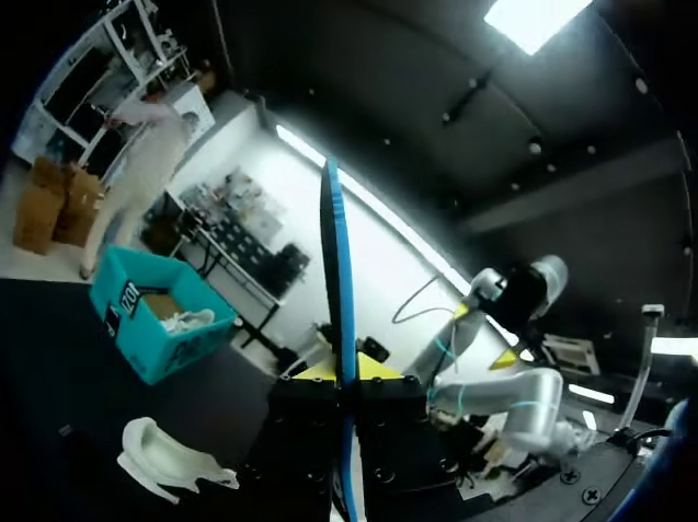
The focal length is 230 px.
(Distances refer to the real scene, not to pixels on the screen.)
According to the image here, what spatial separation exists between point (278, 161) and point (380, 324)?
2.948 meters

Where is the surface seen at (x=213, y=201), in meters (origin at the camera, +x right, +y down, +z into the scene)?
(-2.059, -0.911, 3.005)

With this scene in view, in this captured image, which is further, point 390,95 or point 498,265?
point 498,265

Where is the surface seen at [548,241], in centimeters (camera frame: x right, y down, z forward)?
(247.9, -26.9, 208.1)

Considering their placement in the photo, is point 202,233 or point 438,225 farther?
point 438,225

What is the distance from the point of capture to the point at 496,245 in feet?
9.737

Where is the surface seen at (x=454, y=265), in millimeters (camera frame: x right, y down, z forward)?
(1468, 55, 3003)

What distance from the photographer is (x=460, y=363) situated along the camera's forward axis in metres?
3.276

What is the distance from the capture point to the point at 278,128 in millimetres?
2887

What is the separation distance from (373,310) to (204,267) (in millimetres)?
2499

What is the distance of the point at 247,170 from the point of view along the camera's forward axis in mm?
3235

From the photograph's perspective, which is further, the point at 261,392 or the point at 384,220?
the point at 384,220

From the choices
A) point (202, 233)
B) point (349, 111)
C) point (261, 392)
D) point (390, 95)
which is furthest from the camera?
point (349, 111)

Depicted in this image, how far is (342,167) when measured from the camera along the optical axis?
2.914 m

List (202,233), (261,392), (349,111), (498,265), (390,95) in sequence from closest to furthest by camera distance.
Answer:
(261,392)
(390,95)
(202,233)
(349,111)
(498,265)

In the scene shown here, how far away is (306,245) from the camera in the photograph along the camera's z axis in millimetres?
3184

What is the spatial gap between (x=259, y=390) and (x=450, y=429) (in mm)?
2966

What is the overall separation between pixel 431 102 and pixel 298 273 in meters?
2.491

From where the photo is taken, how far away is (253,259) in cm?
268.2

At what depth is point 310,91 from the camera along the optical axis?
9.319 ft

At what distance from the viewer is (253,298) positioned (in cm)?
297.1

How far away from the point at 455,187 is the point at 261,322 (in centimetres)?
318.7

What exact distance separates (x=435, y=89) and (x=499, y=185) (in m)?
1.274
